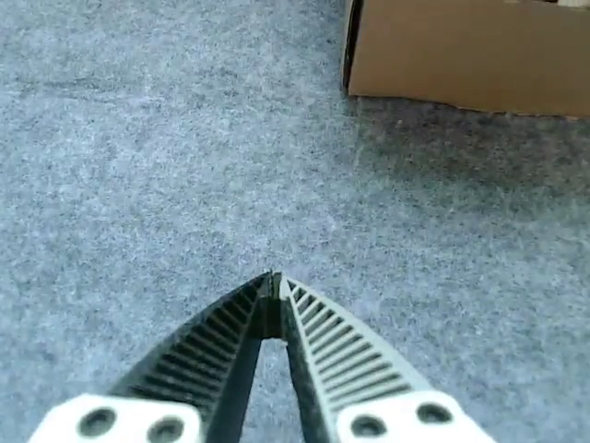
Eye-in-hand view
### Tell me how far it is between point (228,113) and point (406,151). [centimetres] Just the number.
7.9

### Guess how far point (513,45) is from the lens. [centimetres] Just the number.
14.5

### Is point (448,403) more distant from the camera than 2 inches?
yes

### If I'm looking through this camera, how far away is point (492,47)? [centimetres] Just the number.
14.7

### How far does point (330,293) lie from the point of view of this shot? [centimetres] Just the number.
15.9

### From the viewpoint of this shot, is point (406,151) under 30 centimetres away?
yes

